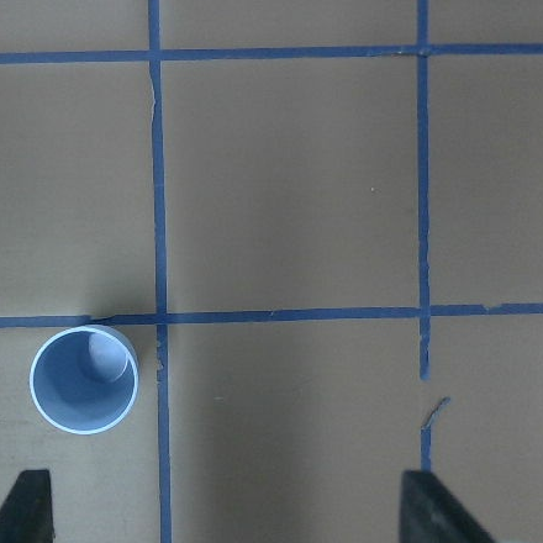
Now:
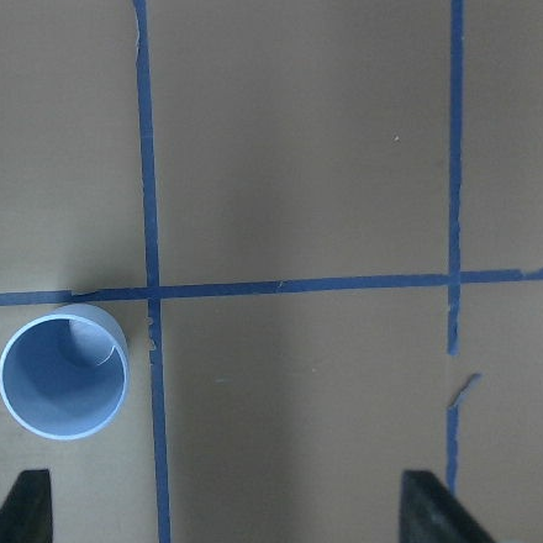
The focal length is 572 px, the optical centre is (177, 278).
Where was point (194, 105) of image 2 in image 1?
[199, 160]
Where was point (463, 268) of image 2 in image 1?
[432, 302]
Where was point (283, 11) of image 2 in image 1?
[274, 85]
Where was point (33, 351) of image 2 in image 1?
[57, 364]
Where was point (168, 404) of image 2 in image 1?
[172, 417]
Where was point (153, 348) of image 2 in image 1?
[160, 368]
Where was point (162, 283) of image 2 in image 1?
[169, 310]
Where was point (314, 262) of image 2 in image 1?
[301, 294]
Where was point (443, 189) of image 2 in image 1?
[413, 234]
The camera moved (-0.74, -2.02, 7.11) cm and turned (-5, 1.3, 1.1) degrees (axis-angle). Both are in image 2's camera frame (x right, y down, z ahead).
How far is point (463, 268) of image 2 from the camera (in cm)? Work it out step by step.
Match in image 1: (432, 302)
Lens distortion: small
Corrected for the turn = (432, 302) rotated by (5, -1.3, -1.1) degrees = (417, 247)
Shift in x = 417 − 463 = -46 px
Pixels from centre = 417 − 177 = 240 px
Depth = (focal length × move right − pixels from centre × move ahead) ÷ shift = (572 × (-0.74) − 240 × 7.11) ÷ (-46) = (-423.28 − 1706.4) ÷ (-46) = -2129.68 ÷ (-46) = 46.3 cm
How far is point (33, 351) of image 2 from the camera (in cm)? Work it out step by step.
Match in image 1: (57, 364)
Lens distortion: small
Corrected for the turn = (57, 364) rotated by (5, -1.3, -1.1) degrees = (46, 316)
Shift in y = 316 − 351 = -35 px
Pixels from centre = 316 − 278 = 38 px
Depth = (focal length × move down − pixels from centre × move ahead) ÷ shift = (572 × (-2.02) − 38 × 7.11) ÷ (-35) = (-1155.44 − 270.18) ÷ (-35) = -1425.62 ÷ (-35) = 40.7 cm
